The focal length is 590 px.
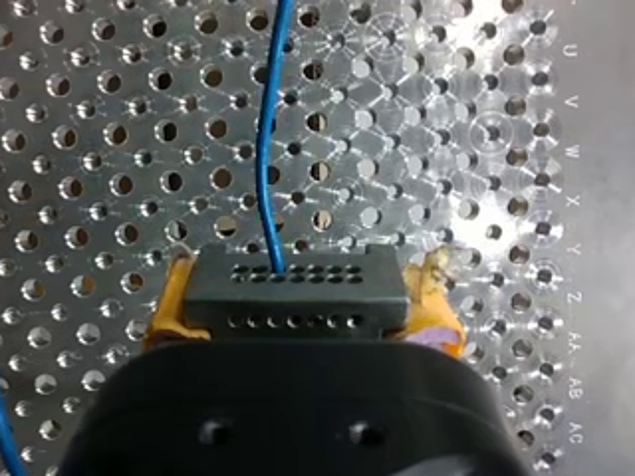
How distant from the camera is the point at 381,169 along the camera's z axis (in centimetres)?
24.2

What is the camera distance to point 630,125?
24.6 cm

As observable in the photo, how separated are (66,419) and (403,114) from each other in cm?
18.8

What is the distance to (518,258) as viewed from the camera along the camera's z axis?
25.2 centimetres

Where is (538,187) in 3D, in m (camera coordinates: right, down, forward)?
(0.090, -0.021, 0.247)

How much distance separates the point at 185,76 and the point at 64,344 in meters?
0.12

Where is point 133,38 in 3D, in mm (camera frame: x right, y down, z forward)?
(-71, -77, 229)

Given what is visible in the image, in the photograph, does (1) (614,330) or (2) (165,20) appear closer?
(2) (165,20)

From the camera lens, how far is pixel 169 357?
0.08 meters

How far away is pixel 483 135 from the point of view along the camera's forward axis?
9.55 inches

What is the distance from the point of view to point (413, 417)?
0.07 metres

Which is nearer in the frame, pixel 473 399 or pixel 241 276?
pixel 473 399

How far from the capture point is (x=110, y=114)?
23.3 centimetres

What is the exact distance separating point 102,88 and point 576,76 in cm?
18.7

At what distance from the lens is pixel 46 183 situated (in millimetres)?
235

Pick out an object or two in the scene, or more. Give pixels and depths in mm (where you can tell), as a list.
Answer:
- black connector [288, 288]: 114 mm
- blue cable [266, 149]

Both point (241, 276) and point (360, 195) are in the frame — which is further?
point (360, 195)

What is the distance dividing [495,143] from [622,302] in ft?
0.28
